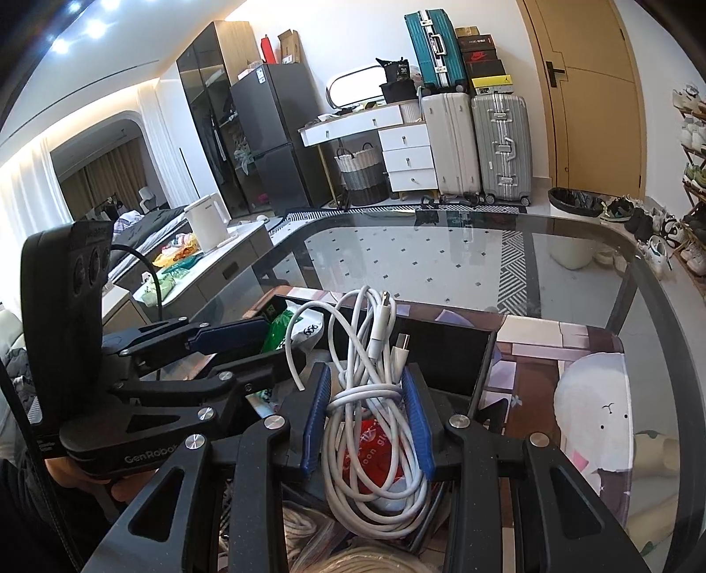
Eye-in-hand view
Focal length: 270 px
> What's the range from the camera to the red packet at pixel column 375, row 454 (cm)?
roughly 13.2 cm
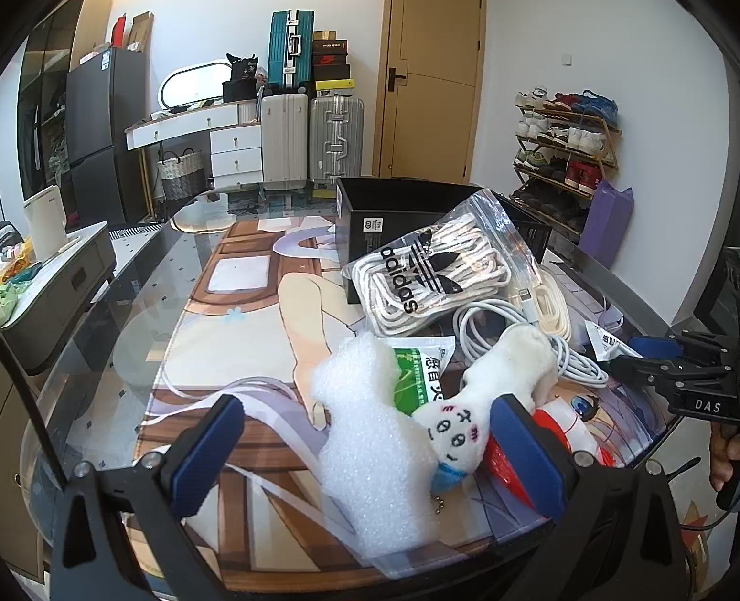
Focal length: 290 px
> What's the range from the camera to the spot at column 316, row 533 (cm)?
roughly 9.2 cm
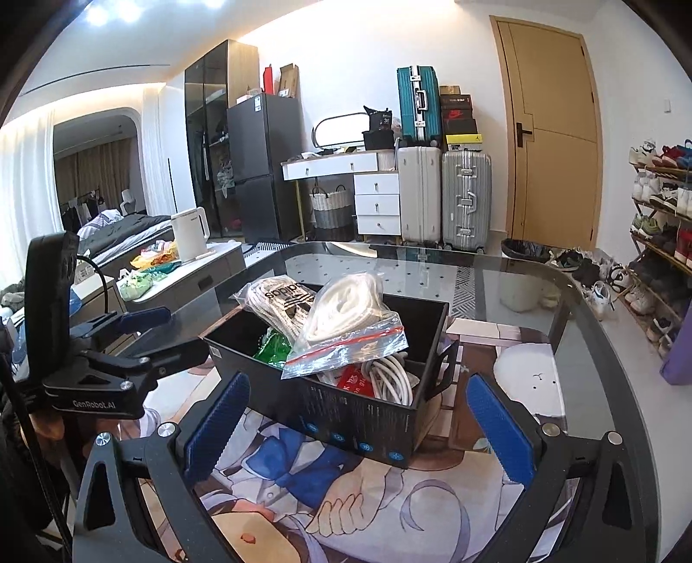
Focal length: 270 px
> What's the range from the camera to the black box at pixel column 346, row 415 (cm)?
roughly 15.2 cm
